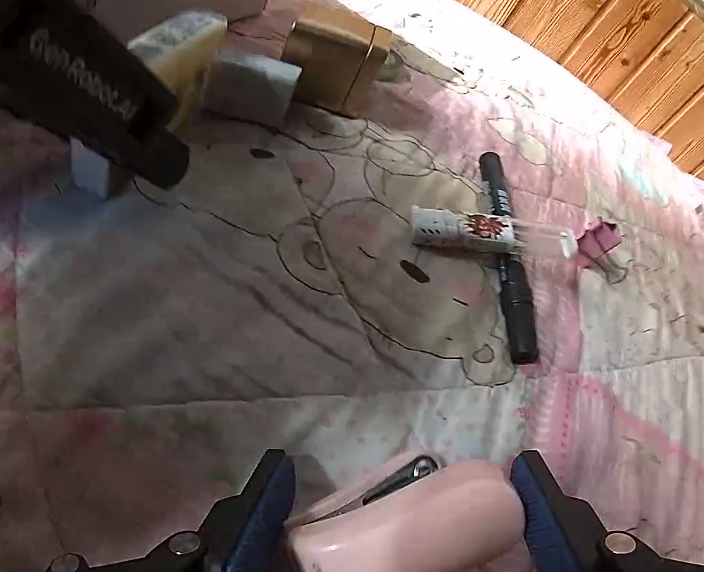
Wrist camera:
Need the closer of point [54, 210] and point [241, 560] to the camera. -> Point [241, 560]
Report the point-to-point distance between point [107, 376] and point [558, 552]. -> 13.2 centimeters
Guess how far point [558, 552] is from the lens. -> 6.6 centimeters
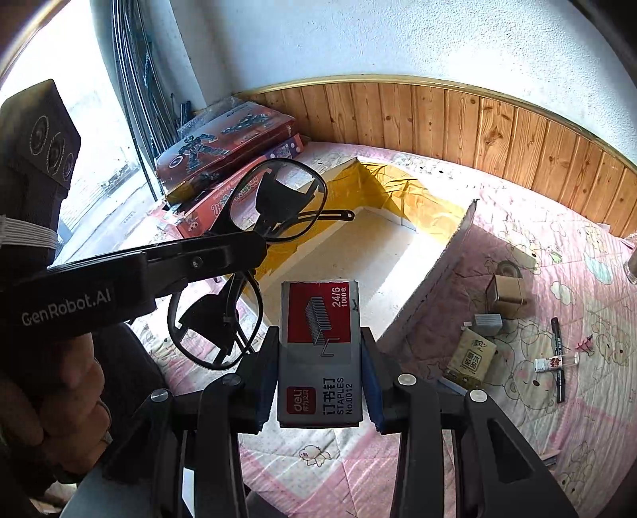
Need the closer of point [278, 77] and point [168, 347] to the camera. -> Point [168, 347]
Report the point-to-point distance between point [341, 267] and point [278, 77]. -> 73.2 centimeters
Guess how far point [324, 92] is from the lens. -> 61.8 centimeters
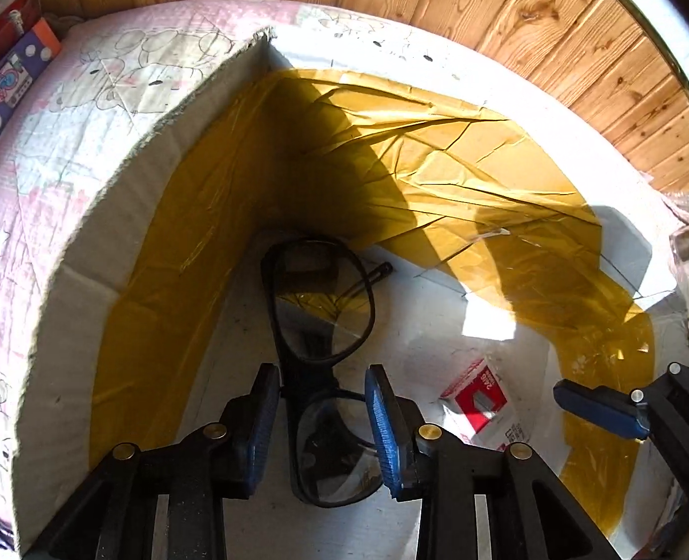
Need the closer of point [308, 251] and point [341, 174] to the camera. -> Point [341, 174]
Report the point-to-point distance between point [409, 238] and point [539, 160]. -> 7.4 centimeters
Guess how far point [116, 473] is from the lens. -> 5.0 centimeters
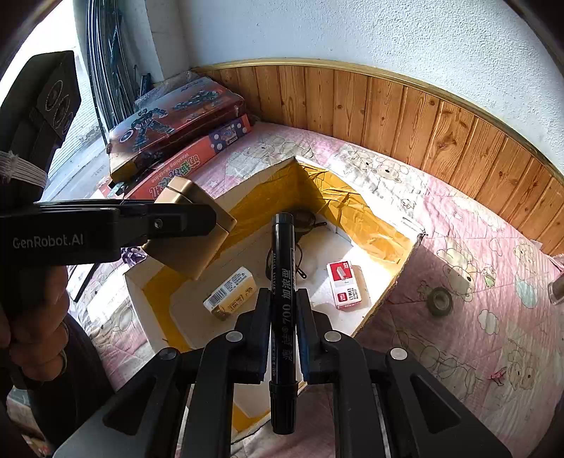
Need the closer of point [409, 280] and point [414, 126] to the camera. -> Point [409, 280]
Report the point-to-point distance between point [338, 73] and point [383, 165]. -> 27.0 centimeters
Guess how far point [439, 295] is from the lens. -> 27.9 centimeters
